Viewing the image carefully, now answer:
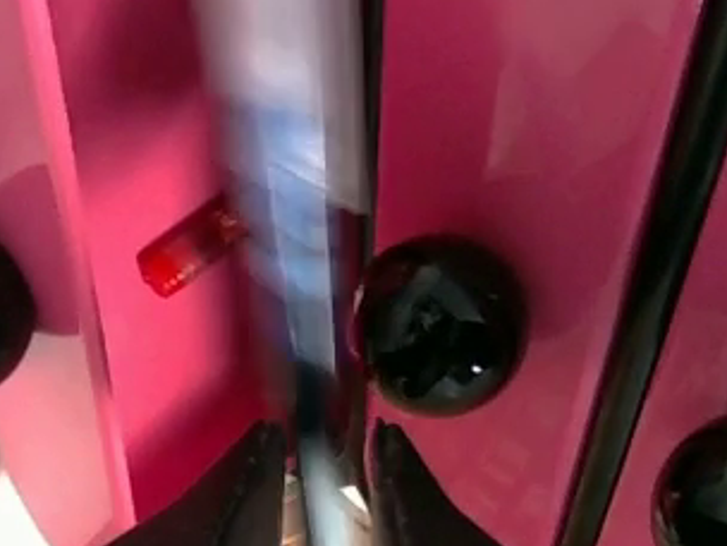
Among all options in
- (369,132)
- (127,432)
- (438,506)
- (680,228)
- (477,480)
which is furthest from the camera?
(127,432)

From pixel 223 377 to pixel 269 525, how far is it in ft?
0.398

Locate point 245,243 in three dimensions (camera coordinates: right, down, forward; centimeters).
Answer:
(-2.8, -0.7, 22.3)

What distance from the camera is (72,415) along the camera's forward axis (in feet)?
0.544

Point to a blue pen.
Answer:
(292,228)

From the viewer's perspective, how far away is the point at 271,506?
0.128 metres

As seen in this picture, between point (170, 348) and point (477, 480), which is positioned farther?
point (170, 348)

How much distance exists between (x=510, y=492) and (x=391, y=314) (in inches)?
2.15

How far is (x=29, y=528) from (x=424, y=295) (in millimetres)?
150

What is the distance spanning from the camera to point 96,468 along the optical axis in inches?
6.70

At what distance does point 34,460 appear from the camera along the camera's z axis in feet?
0.633

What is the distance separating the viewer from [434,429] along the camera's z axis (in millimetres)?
187

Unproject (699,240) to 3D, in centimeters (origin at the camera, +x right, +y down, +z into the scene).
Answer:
(4.5, -0.4, 12.7)

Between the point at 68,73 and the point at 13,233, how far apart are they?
41 millimetres

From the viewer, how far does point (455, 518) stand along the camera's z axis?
0.331ft

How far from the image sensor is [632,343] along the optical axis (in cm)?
14.3

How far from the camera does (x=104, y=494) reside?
0.573ft

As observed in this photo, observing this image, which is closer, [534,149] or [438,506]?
[438,506]
